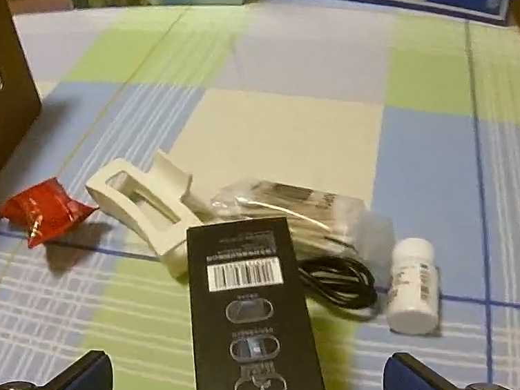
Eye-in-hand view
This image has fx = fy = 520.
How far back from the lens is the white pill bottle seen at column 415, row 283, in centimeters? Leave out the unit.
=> 26
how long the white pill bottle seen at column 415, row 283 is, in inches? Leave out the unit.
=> 2
